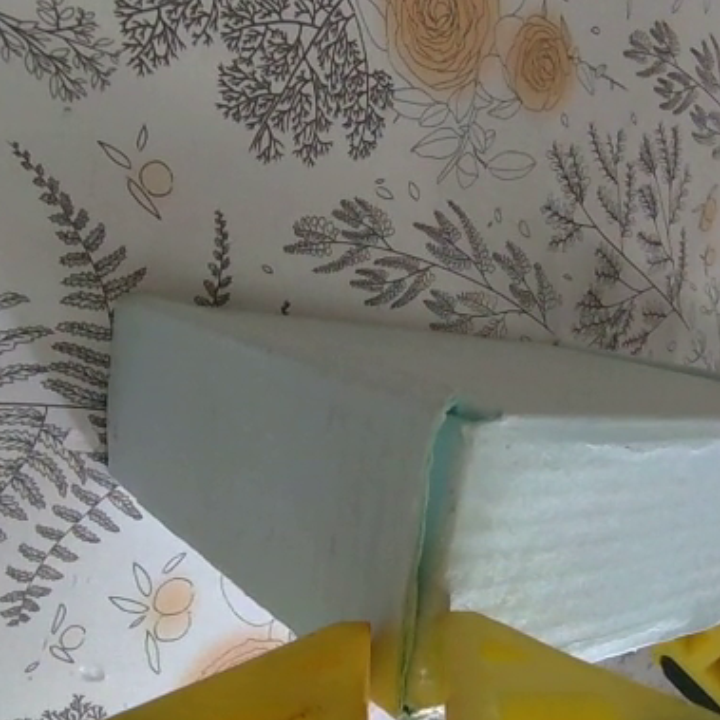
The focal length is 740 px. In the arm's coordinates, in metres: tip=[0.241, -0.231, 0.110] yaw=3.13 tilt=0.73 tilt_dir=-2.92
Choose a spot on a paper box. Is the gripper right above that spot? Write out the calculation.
Paper box: pixel (382, 477)
Going straight down, the gripper lands at: (310, 588)
Offset right in the picture ~ 0.003 m
Offset up in the picture ~ 0.022 m
Picture right, in the arm's axes = (cos(yaw), sin(yaw)) = (cos(3.13), sin(3.13)) = (-1.000, 0.012)
Picture up, in the arm's axes = (-sin(yaw), cos(yaw)) = (-0.012, -1.000)
Move = offset right * picture right + offset up * picture up = 0.003 * (-1.000, 0.012) + 0.022 * (-0.012, -1.000) = (-0.003, -0.022) m
Goal = tip + move = (0.241, -0.231) + (-0.003, -0.022) = (0.238, -0.253) m
Distance to move = sqrt((-0.003)**2 + (-0.022)**2) = 0.022 m
Lined up (within 0.02 m)? 0.022 >= 0.02, so no
